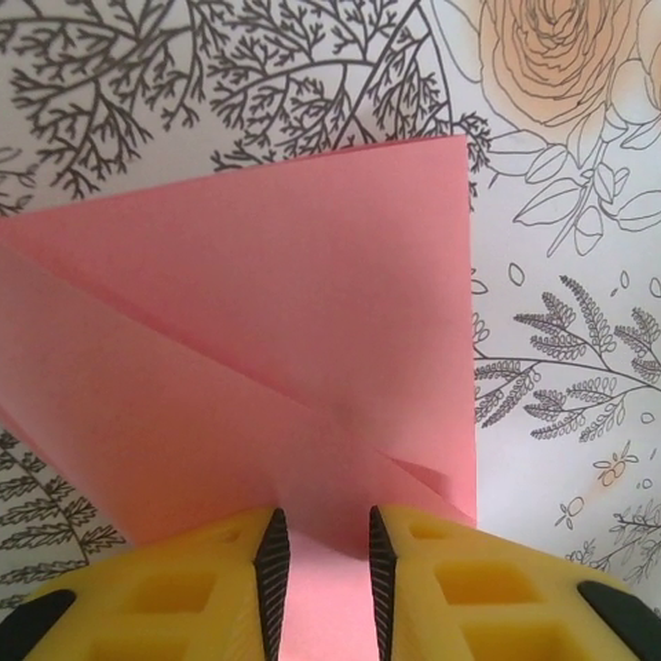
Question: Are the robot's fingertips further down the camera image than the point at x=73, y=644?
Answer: No

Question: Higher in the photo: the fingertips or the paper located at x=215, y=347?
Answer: The paper located at x=215, y=347

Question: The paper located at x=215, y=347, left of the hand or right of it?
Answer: Left!

